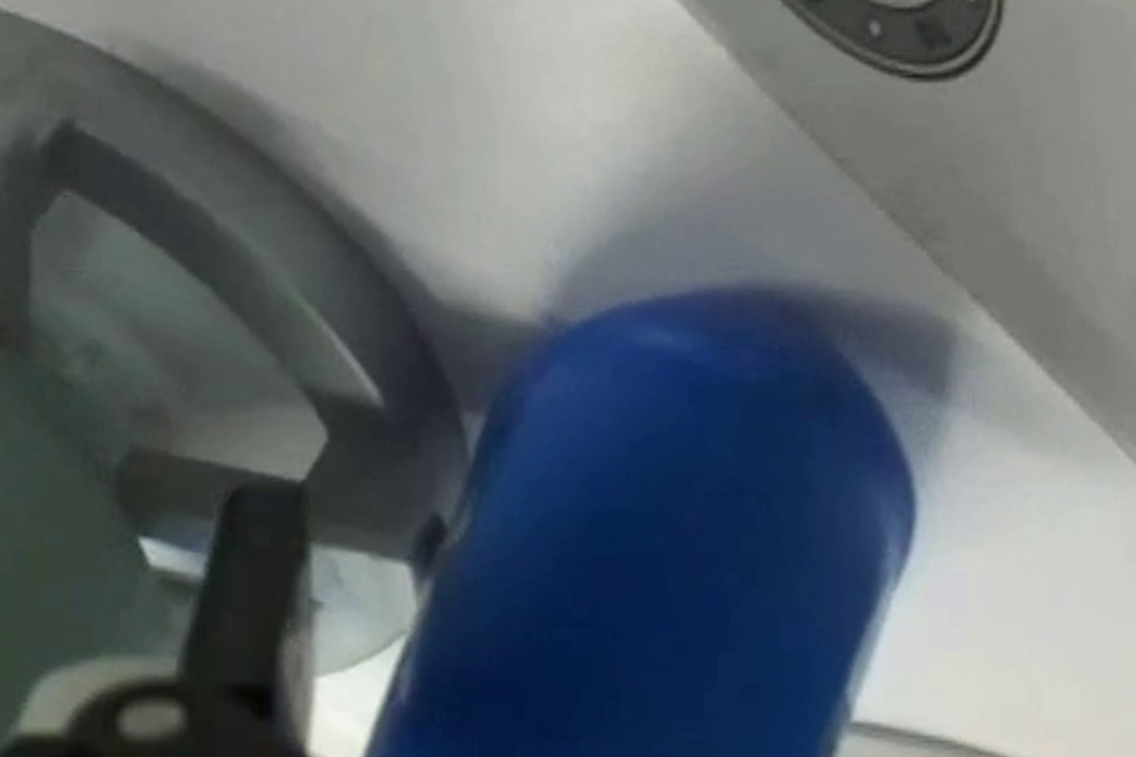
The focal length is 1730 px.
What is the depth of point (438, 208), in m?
0.199
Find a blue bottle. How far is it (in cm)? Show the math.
Location: (671, 567)
Endpoints: (462, 521), (859, 667)
Span in the image = √((859 − 462)² + (667 − 521)²) = 423 px
Real span ≈ 4.2 cm
Distance from the camera = focal length × real span ÷ span in the image = 1730 × 4.2 ÷ 423 = 17.2 cm
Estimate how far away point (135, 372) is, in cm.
23.1
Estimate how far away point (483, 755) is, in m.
0.155
